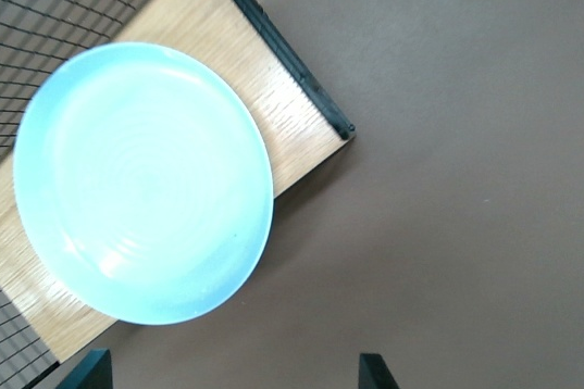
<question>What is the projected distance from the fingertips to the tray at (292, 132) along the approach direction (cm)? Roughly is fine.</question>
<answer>The tray at (292, 132) is 12 cm ahead.</answer>
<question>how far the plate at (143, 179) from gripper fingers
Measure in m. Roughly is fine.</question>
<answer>Approximately 0.18 m.</answer>
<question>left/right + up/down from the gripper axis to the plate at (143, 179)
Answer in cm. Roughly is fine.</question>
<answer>The gripper should go 8 cm left and 6 cm up.</answer>
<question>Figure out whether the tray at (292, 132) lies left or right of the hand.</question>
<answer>Should be right.</answer>
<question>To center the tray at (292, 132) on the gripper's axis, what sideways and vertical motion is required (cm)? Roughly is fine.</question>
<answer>Aligning the claw with the tray at (292, 132) in gripper coordinates takes 3 cm right and 10 cm up.</answer>
